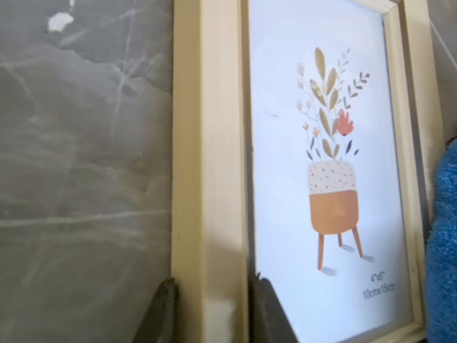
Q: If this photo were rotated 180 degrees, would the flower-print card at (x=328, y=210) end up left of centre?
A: Yes
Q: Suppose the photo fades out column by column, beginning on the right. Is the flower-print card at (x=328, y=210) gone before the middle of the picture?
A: Yes
